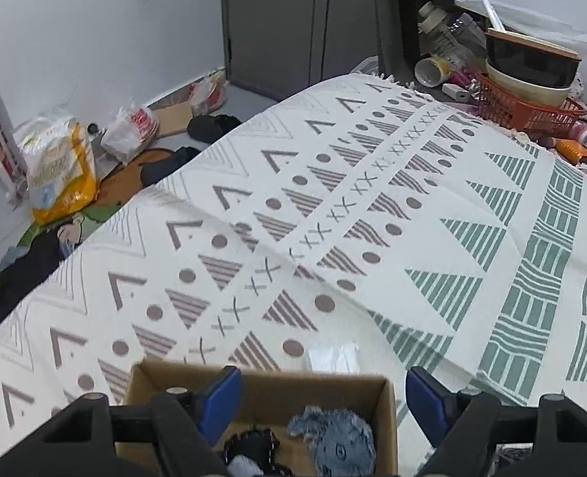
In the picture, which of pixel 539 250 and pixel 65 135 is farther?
pixel 65 135

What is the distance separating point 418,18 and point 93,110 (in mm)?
1044

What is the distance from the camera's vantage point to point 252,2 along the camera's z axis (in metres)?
1.250

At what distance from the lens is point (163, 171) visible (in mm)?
1098

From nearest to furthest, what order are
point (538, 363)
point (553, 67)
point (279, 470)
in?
point (279, 470)
point (538, 363)
point (553, 67)

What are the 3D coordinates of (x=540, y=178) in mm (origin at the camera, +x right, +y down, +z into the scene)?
(335, -92, 441)

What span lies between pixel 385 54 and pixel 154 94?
0.991 m

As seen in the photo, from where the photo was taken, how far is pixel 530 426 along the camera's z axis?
0.248 feet

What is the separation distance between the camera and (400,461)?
0.235 meters

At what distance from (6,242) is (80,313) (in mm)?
1001

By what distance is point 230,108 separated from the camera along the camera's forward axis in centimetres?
142.3

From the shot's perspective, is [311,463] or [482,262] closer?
[311,463]

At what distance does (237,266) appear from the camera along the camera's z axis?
1.152ft

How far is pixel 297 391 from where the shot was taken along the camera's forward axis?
207 millimetres

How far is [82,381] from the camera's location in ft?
0.925

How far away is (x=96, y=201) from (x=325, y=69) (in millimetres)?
875

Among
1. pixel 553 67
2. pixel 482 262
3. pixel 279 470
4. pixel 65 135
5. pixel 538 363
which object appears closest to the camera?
pixel 279 470

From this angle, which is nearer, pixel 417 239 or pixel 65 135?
pixel 417 239

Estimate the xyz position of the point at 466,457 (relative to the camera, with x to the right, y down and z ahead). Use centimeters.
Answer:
(3.4, 4.2, 6.0)

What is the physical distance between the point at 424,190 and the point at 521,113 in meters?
0.257

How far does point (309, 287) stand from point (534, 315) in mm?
220

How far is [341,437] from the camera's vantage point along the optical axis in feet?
0.686

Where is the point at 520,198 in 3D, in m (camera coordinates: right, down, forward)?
(0.280, -0.057, 0.416)
